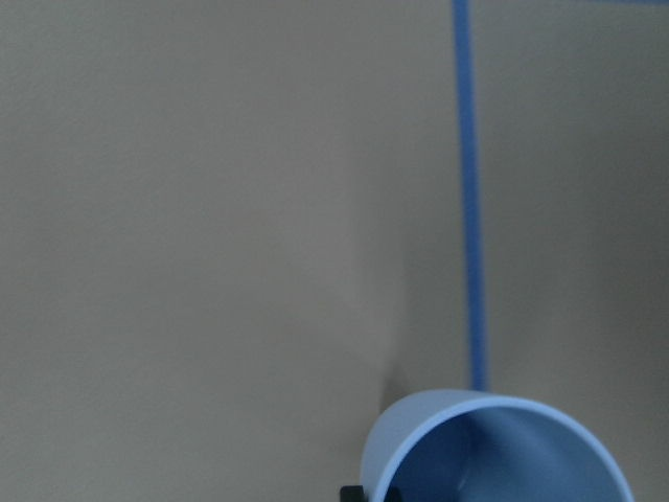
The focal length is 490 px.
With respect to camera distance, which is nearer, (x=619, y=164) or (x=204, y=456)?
(x=204, y=456)

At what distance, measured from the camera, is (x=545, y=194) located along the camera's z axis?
0.995 ft

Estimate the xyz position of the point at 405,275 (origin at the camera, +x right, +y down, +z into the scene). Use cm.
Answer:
(4.1, 1.3, 28.2)

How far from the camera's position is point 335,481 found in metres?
0.269

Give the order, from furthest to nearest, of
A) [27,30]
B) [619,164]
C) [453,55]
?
[619,164] → [453,55] → [27,30]

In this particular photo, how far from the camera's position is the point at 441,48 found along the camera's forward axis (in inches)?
11.45

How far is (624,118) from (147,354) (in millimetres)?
327

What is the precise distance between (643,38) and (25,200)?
388 millimetres

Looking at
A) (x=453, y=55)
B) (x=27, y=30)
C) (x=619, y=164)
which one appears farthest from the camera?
(x=619, y=164)

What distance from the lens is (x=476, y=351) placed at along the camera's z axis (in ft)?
0.950

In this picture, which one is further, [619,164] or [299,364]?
[619,164]

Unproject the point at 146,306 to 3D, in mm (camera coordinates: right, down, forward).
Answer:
(-97, 27, 251)

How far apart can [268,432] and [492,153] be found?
209 mm

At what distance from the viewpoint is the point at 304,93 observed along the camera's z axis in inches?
10.70

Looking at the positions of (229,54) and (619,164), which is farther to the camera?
(619,164)

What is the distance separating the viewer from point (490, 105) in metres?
0.297

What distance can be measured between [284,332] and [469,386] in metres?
0.115

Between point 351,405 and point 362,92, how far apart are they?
0.178m

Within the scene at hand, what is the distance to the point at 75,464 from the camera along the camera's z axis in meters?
0.241

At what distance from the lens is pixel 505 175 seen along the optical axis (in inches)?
11.72

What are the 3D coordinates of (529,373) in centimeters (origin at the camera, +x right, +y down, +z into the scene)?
(11.9, 7.3, 29.7)

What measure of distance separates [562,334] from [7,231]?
31.5cm

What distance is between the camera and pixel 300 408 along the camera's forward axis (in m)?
0.266
